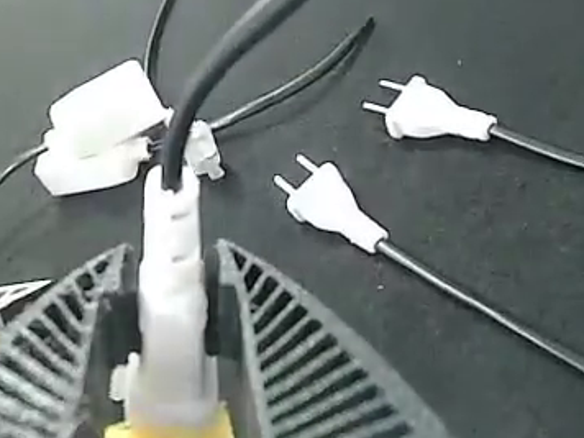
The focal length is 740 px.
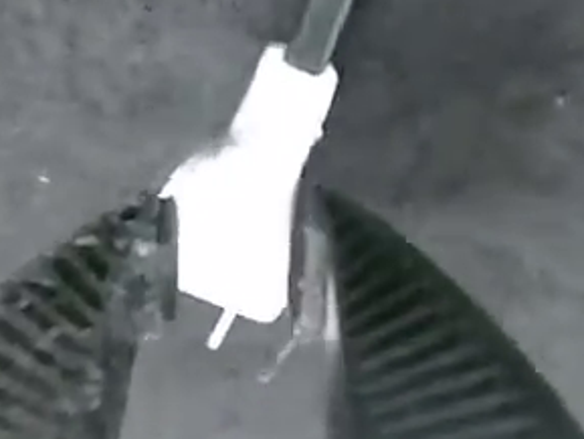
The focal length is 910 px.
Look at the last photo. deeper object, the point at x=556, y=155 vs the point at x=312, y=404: point at x=312, y=404
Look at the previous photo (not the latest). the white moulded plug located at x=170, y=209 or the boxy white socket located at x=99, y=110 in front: white moulded plug
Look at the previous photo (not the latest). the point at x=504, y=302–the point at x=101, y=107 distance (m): 0.204
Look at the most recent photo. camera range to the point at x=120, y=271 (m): 0.112
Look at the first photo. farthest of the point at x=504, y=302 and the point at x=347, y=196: point at x=347, y=196
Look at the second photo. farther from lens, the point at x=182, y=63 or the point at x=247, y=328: point at x=247, y=328
